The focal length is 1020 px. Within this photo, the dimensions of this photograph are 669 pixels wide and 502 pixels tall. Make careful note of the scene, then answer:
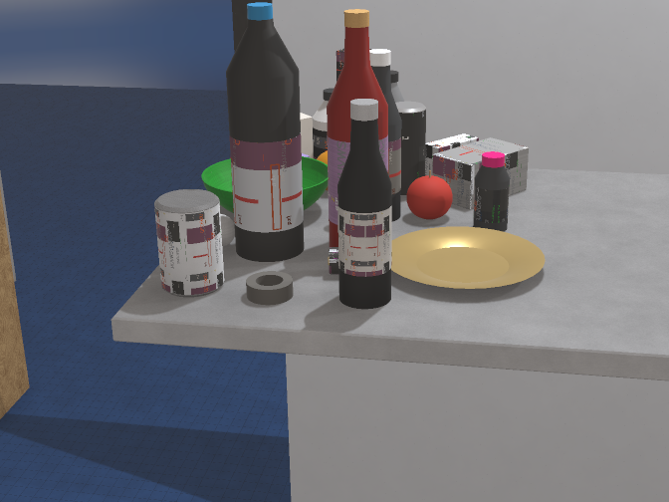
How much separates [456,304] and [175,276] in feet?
1.06

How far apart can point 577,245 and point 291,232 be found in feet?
1.22

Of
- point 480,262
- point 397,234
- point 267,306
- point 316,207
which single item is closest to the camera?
point 267,306

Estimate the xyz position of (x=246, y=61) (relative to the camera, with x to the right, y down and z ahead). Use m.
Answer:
(-0.103, -0.223, 1.202)

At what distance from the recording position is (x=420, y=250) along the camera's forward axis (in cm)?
129.5

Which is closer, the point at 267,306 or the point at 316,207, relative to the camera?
the point at 267,306

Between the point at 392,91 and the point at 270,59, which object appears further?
the point at 392,91

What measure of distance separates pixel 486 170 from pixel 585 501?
3.337ft

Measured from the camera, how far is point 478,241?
131.4 centimetres

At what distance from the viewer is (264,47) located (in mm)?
1201

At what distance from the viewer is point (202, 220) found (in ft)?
3.79

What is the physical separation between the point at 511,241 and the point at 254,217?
328 millimetres

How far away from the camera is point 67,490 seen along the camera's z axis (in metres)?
2.39

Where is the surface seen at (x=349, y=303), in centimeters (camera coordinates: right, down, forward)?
(1.7, 5.9, 115.7)

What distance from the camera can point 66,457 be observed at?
252.1cm

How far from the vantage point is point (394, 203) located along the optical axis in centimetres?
140.3

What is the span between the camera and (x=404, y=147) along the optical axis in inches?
57.81
